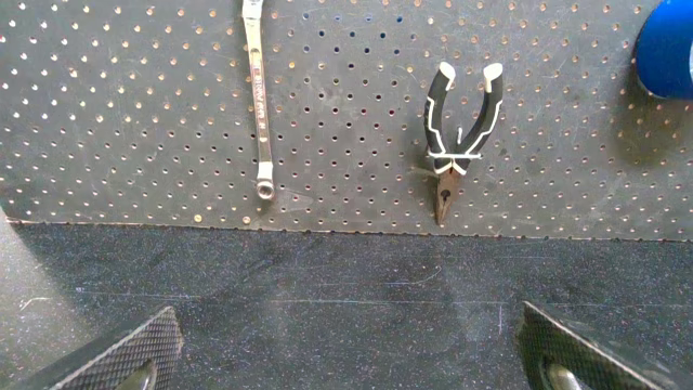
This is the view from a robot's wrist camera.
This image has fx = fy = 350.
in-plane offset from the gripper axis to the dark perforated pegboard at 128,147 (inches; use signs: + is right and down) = (-8.7, 1.4)
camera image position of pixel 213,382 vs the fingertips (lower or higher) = lower
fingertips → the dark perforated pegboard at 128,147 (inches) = 13.0
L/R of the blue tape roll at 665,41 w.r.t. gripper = right
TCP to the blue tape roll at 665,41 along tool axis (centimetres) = 25.5
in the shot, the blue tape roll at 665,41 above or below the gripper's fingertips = above
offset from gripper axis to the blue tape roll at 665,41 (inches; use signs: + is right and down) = (9.8, -2.4)
